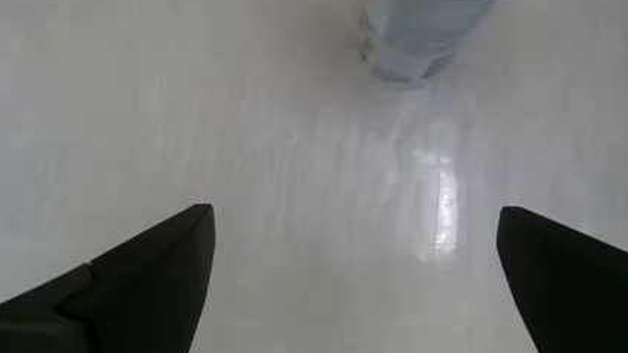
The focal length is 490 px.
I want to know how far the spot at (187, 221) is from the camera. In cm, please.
~9.4 centimetres.
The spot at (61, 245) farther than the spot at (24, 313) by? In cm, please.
~19.8 centimetres.
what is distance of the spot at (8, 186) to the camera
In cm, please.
~26.3 centimetres.
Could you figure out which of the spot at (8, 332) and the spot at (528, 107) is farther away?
The spot at (528, 107).
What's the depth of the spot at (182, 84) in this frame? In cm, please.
~27.2 centimetres.
